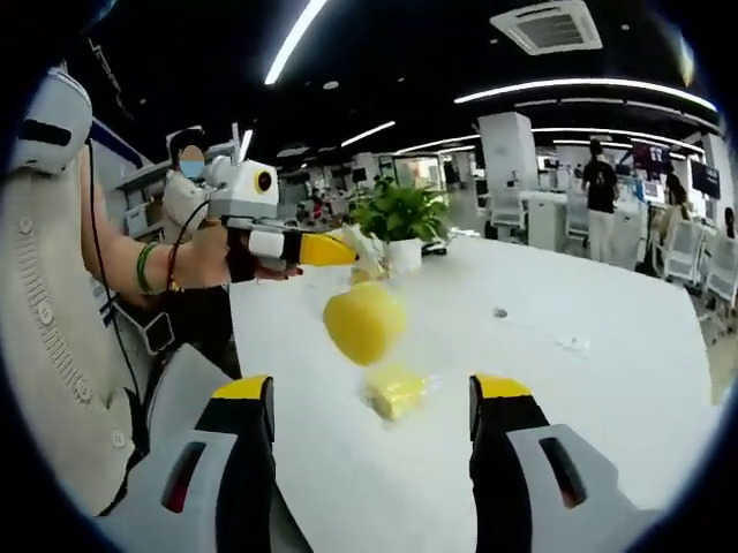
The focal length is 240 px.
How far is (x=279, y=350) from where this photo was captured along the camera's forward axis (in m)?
0.566

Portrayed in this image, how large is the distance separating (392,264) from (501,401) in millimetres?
837

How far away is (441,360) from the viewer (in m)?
0.459

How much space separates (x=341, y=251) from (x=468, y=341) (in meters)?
0.409

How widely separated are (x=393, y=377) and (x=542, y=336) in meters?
0.351

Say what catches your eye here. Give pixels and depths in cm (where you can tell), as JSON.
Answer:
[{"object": "potted plant", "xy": [398, 213], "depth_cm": 80.8}, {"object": "white table", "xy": [600, 392]}, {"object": "rounded yellow silicone block", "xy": [364, 322], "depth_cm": 20.8}]

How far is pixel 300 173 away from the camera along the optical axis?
18.836 feet

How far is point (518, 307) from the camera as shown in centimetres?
56.3

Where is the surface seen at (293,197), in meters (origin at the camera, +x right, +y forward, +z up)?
(-2.000, 5.852, 1.926)

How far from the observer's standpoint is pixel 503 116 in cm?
408.3

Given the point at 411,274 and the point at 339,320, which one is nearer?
the point at 339,320

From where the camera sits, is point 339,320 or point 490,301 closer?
point 339,320

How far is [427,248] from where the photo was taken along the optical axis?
1.063m

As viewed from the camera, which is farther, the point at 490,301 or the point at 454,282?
the point at 454,282

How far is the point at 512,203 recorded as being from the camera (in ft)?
9.387

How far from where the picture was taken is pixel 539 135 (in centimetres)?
439.2

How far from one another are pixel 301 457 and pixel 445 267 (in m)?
0.795

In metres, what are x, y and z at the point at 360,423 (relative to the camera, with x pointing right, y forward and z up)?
(-0.018, 0.346, -0.250)
